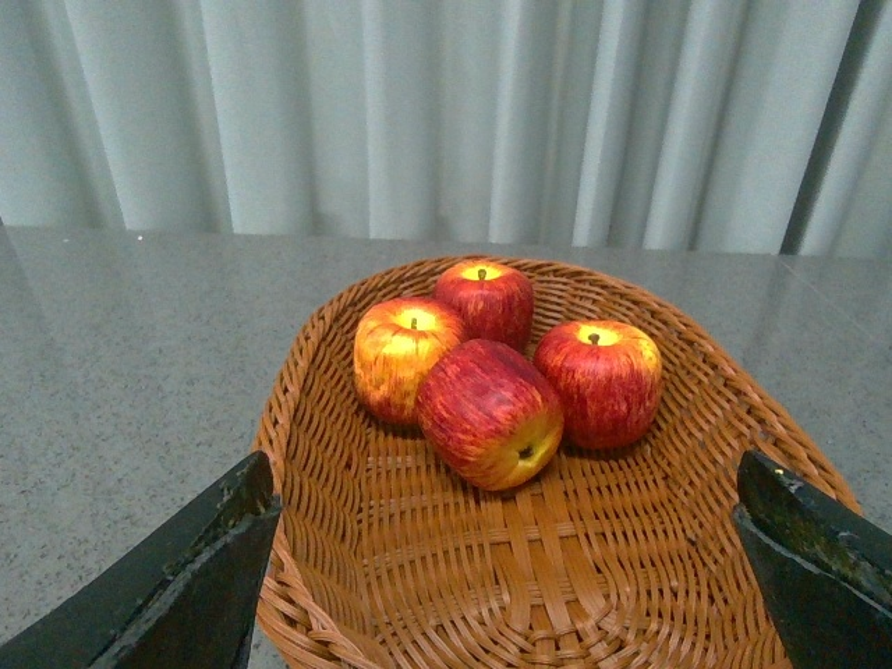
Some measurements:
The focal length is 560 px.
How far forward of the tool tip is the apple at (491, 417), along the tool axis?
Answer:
0.125 meters
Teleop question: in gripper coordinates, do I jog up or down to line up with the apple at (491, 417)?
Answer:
down
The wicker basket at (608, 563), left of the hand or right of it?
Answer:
right
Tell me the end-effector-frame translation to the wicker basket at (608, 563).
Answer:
0.065 meters right; 0.143 meters down; 0.090 meters forward
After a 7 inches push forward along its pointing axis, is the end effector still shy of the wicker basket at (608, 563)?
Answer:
no
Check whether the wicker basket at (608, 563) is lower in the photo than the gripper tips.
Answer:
yes
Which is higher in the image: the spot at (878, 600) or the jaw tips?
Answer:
the jaw tips
